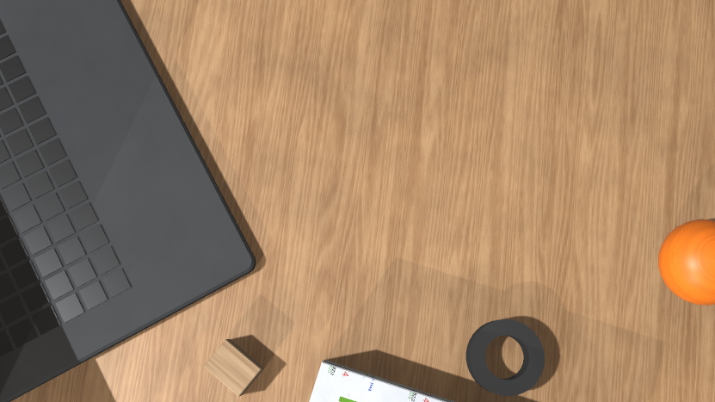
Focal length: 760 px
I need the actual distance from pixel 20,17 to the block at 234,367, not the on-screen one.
12.8 inches.
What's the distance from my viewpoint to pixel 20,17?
23.9 inches.
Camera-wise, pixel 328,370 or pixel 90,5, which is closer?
Pixel 328,370.
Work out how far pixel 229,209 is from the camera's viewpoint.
23.0 inches.
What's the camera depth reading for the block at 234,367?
21.6 inches.
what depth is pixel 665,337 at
22.7 inches.
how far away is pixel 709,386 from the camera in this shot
22.4 inches.
